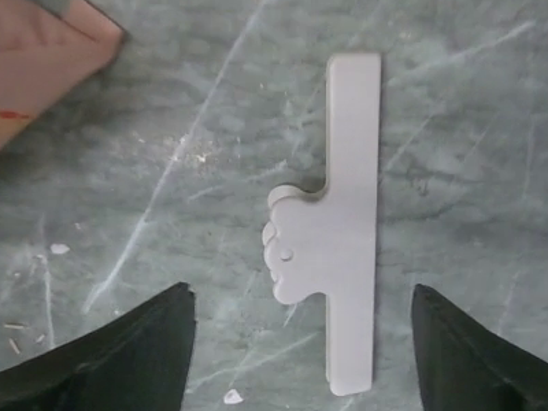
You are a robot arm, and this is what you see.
Question: The spot at pixel (522, 250) is how far from the camera?
Answer: It's 0.218 m away.

Question: What is the distance between the camera and the spot at pixel (133, 251)?
Answer: I'd say 0.242 m.

Question: Q: distance between the spot at pixel (133, 251) and the spot at pixel (263, 70)?
Answer: About 0.098 m.

Question: What's the distance between the spot at pixel (522, 250) and the spot at pixel (13, 8)?
Answer: 0.215 m

Question: Compare the spot at pixel (13, 8) with the spot at pixel (91, 240): which one is closer to the camera?
Answer: That's the spot at pixel (13, 8).

Question: Range to the spot at pixel (226, 237)?
Answer: The depth is 0.234 m.

